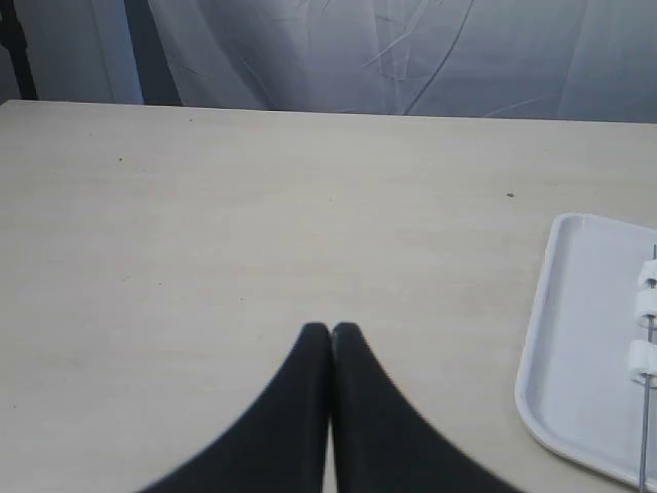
Q1. Along the viewing direction, how far away is the tray located at <575, 350> (inches)? A rough figure will do.
A1. Roughly 13 inches.

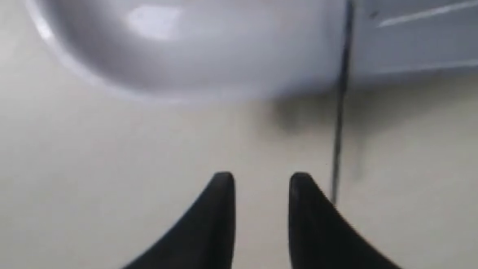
Q2. Along the viewing direction, how far away is the skewer located at <341, 80> (inches)? A rough figure will do.
A2. Roughly 5 inches.

